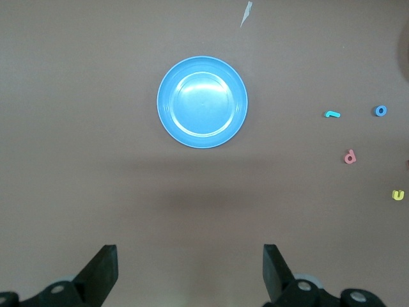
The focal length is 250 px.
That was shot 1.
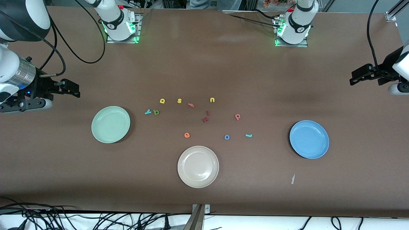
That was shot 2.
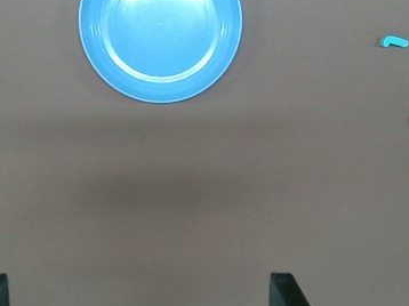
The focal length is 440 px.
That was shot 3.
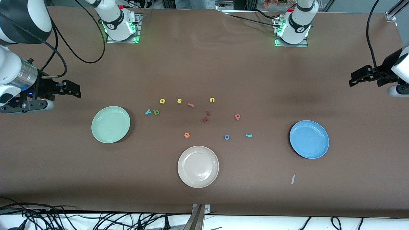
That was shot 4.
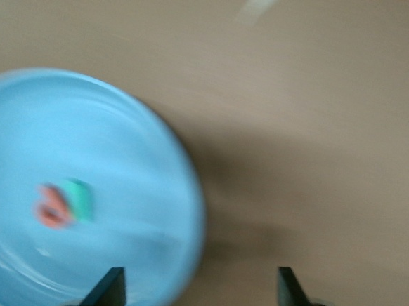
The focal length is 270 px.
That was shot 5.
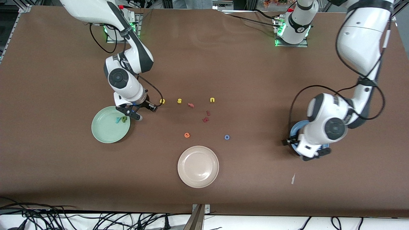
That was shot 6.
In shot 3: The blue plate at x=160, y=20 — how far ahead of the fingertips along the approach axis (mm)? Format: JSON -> {"answer_mm": 402}
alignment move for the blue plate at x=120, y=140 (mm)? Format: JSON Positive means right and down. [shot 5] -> {"right_mm": -64, "down_mm": -82}
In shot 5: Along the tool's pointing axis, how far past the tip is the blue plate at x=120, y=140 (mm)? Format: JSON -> {"answer_mm": 44}
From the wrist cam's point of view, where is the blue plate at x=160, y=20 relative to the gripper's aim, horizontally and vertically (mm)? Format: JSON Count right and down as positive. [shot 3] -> {"right_mm": 0, "down_mm": -147}
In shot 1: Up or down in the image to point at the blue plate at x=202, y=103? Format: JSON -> {"answer": "up"}
